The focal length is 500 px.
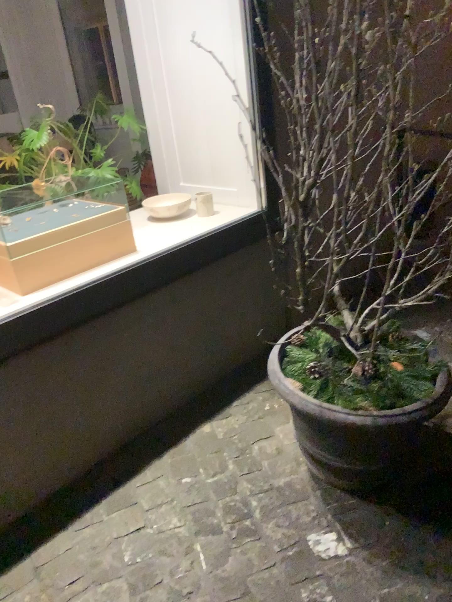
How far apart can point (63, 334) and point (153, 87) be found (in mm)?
1514

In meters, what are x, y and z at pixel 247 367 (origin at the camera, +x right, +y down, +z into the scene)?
(0.10, 0.34, 2.34)

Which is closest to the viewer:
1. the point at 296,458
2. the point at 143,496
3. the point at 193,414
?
the point at 143,496

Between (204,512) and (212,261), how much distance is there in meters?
0.93

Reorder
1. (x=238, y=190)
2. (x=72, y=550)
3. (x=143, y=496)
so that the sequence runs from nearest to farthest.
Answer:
(x=72, y=550)
(x=143, y=496)
(x=238, y=190)

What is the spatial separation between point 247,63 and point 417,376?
1.39 m

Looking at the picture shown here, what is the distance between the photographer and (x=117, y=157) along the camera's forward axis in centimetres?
294

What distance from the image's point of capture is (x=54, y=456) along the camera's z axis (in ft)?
5.51

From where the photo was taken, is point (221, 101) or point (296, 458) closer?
point (296, 458)

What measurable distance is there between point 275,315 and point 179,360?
619 mm

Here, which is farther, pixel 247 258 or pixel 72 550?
pixel 247 258

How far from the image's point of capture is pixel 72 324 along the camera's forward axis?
1631 mm

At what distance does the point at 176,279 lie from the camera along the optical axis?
6.27 feet

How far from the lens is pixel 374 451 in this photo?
1553 mm

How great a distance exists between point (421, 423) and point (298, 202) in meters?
0.78

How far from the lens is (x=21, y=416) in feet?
5.10

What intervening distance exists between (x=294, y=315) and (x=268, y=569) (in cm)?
117

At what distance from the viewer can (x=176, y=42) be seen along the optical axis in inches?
92.1

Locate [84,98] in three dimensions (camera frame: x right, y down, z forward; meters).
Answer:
(-0.61, -0.85, 2.19)

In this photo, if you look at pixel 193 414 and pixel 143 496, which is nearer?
pixel 143 496

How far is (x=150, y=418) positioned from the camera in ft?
6.47

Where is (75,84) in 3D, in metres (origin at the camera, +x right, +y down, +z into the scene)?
(-0.64, -0.90, 2.15)

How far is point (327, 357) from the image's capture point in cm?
161
